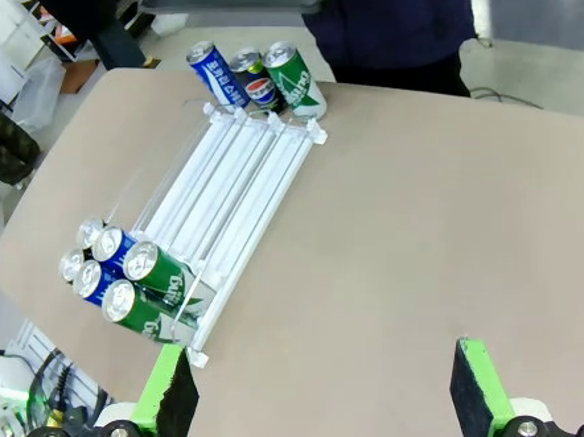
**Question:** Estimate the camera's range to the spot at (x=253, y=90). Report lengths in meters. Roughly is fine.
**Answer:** 0.72 meters

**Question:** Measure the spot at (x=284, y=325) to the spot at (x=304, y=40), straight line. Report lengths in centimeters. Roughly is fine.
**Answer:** 199 centimeters

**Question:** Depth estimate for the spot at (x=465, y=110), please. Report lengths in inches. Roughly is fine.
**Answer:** 25 inches

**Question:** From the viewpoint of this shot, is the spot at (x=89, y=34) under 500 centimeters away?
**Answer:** yes

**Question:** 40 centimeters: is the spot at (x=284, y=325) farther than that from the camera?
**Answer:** yes

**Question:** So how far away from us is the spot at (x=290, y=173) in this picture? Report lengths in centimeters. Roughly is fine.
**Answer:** 69 centimeters

